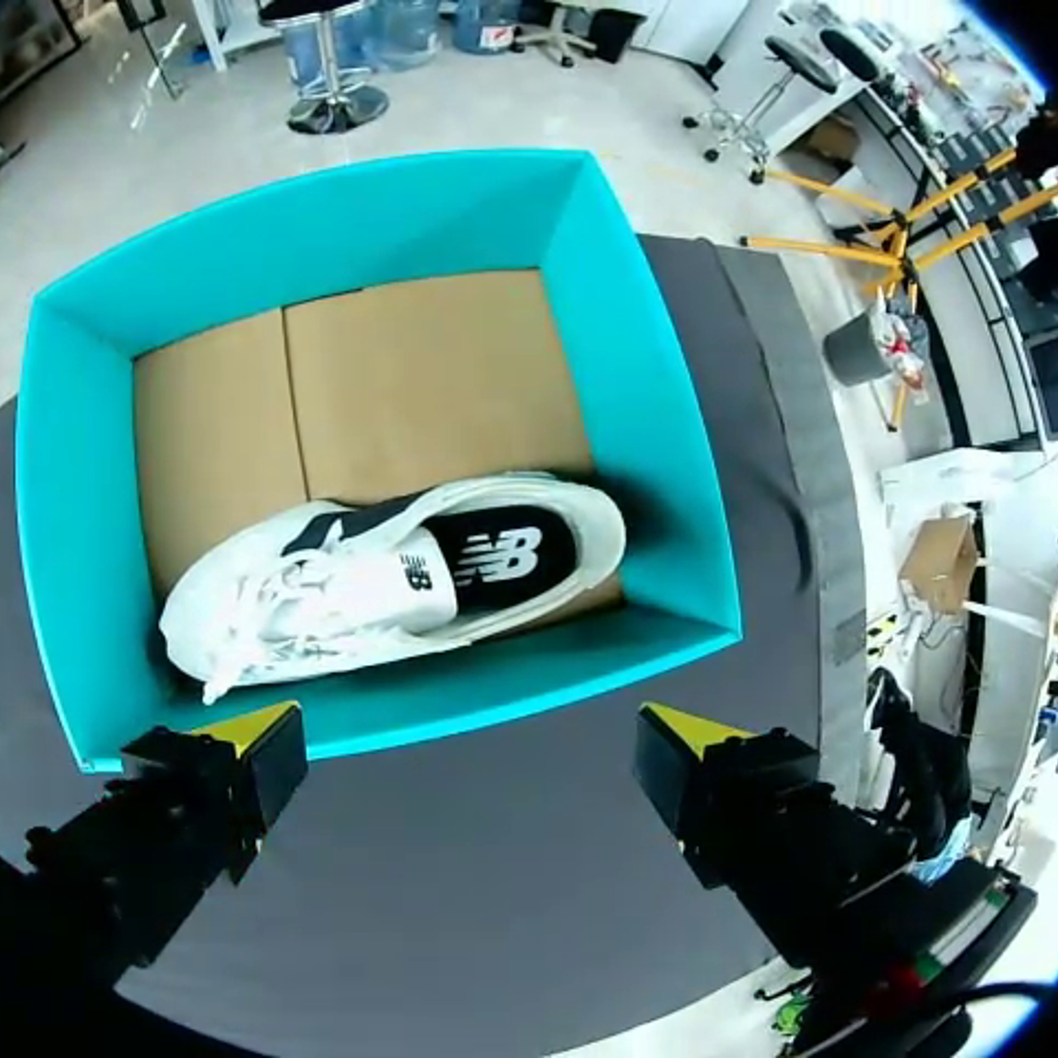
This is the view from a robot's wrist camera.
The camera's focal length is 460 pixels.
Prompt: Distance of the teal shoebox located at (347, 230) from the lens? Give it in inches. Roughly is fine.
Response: 9

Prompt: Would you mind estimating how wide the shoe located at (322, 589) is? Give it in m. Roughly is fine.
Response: 0.08

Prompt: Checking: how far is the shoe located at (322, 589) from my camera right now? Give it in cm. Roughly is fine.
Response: 23

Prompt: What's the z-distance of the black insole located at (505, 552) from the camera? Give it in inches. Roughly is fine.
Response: 11

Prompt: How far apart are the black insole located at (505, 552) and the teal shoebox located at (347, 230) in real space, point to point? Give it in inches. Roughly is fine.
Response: 9

